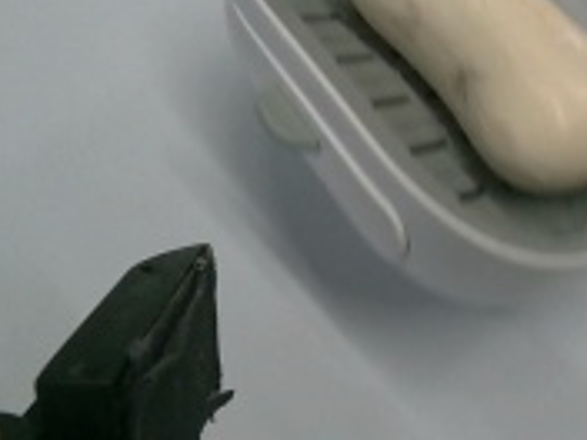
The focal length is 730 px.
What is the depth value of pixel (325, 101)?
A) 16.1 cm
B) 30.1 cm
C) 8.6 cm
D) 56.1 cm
A) 16.1 cm

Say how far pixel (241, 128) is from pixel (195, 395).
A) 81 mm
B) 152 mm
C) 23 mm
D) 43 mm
B) 152 mm

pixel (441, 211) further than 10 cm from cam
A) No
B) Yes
B) Yes

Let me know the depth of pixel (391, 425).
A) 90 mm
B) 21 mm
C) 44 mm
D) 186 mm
D) 186 mm

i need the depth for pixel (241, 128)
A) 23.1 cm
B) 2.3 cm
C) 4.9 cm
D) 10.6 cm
A) 23.1 cm

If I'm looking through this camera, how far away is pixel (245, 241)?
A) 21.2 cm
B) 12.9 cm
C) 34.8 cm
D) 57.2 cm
A) 21.2 cm

